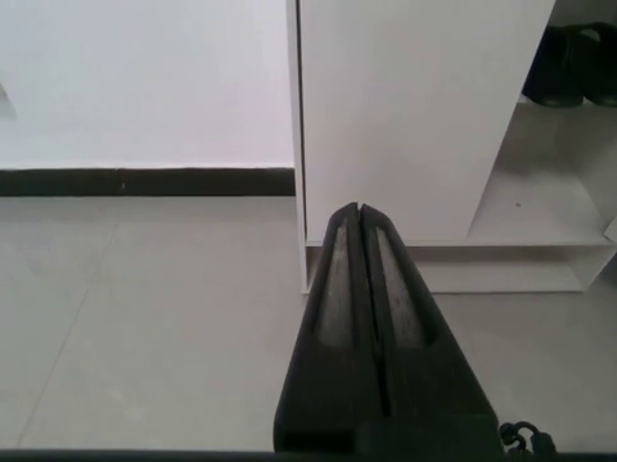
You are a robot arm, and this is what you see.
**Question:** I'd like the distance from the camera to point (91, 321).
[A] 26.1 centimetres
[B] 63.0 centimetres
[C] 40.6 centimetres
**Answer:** [B]

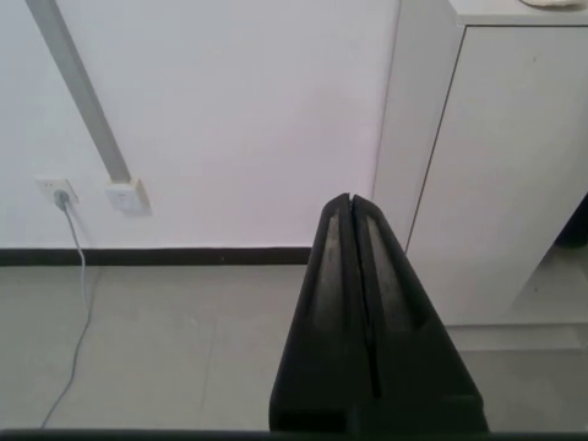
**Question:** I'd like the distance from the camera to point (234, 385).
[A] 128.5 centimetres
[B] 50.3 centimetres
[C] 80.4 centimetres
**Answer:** [C]

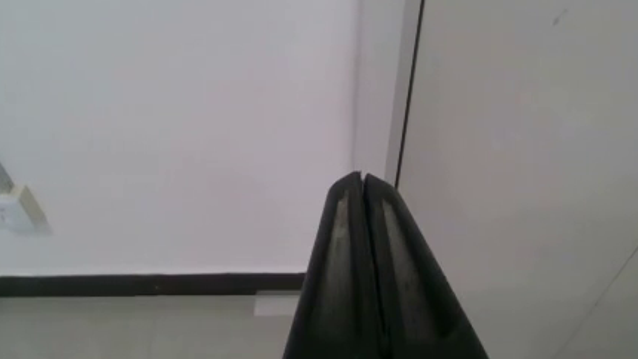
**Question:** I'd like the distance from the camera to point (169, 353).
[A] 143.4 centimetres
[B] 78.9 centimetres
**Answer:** [B]

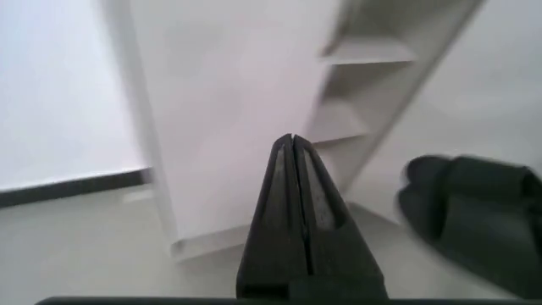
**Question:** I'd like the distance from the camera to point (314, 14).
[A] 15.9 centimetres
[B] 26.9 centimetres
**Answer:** [B]

